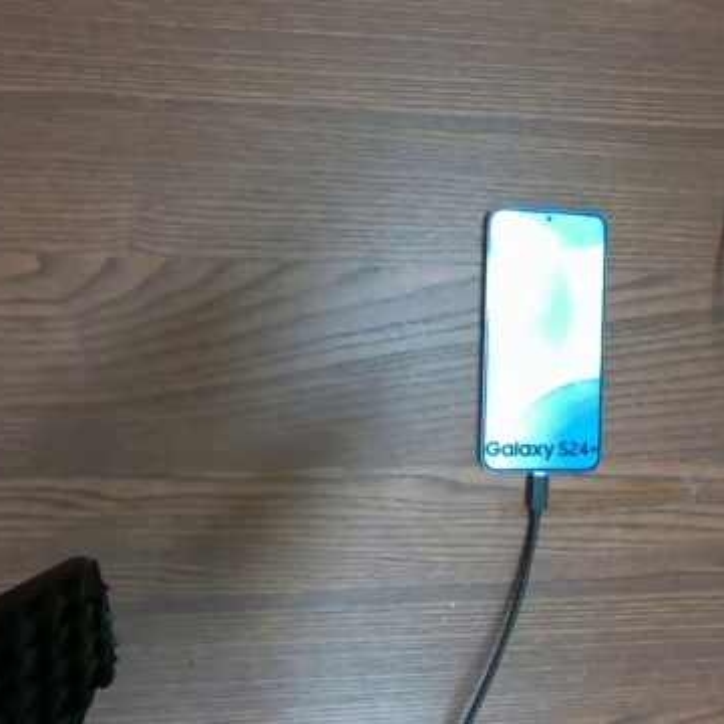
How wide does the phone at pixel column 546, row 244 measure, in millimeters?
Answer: 74 mm
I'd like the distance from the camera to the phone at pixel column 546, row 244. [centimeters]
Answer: 39.4 cm
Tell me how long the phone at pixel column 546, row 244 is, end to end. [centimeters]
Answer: 15.6 cm
